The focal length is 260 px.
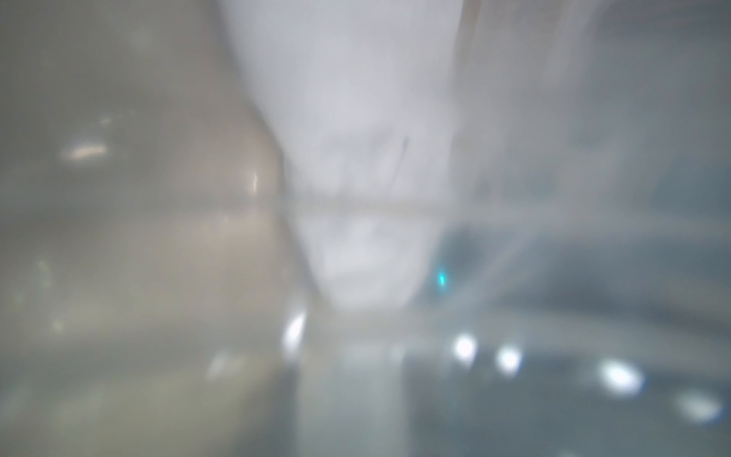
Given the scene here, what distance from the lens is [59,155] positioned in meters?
0.10

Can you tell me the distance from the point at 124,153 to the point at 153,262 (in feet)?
0.17

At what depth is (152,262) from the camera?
13.5cm

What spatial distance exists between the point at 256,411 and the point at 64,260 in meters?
0.15

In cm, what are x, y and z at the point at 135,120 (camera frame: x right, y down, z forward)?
(-10.1, -4.4, 11.6)

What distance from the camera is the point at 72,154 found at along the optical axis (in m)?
0.11

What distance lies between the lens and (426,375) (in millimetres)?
222

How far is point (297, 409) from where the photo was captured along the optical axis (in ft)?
0.64

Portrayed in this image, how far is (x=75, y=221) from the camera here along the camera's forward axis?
111 millimetres

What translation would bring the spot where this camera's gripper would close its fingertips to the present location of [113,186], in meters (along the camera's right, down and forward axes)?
(-0.113, -0.066, 0.022)

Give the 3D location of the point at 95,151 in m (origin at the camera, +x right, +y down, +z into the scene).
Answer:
(-0.113, -0.029, 0.110)

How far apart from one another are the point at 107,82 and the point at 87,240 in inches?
2.58

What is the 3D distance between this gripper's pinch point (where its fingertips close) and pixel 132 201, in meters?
0.13

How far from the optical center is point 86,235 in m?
0.12

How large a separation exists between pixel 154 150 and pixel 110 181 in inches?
0.87

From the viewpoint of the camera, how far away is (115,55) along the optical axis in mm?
106

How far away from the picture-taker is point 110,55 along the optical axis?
0.11 meters

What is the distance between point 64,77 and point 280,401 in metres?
0.14

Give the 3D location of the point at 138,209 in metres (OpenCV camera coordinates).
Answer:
(-0.108, -0.006, 0.126)
